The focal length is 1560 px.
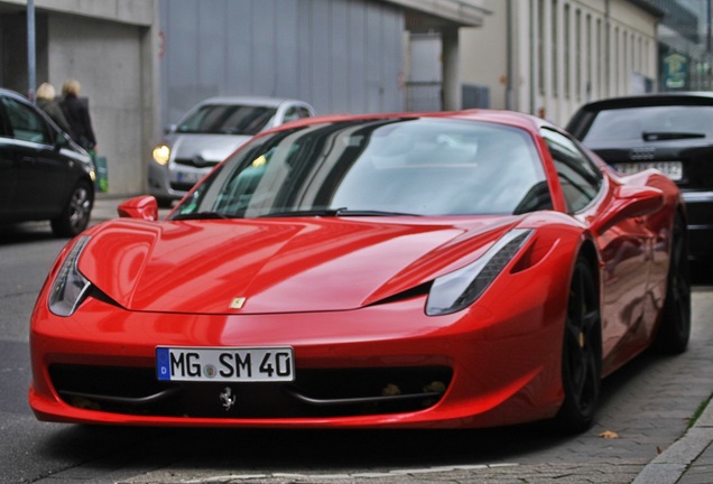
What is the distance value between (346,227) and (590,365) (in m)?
1.00

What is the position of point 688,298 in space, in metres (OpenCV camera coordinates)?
(1.65, 0.28, 7.77)

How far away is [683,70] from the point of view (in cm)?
6072

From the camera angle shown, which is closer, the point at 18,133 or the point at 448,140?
the point at 448,140

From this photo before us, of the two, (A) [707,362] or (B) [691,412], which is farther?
(A) [707,362]

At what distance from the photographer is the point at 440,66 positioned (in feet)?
173

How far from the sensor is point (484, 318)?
4.83 m

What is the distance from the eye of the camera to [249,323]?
15.8 ft

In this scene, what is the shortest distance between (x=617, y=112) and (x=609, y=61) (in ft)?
218

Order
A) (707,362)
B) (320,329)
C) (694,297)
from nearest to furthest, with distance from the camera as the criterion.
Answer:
(320,329)
(707,362)
(694,297)

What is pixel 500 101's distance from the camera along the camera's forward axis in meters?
56.9

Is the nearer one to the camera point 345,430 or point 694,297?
point 345,430

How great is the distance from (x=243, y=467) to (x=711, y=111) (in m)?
7.63

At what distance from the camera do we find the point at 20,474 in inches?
193

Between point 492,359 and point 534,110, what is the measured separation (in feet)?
141

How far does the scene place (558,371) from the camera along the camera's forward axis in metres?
5.14

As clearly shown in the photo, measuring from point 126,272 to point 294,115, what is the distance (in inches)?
735

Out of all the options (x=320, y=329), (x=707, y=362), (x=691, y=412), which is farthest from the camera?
(x=707, y=362)

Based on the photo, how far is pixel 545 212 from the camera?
5.64 meters

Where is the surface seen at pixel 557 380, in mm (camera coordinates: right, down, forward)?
(662, 456, 5137)

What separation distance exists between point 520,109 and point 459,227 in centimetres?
4953

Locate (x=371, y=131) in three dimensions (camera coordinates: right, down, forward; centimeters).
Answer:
(6, -46, 650)

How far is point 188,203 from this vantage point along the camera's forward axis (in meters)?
6.32
